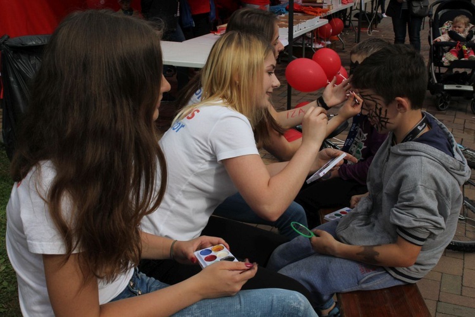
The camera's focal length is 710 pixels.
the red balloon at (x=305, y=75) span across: 0.23 m
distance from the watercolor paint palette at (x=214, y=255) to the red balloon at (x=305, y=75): 1.86 m
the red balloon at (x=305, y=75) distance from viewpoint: 3.79 m
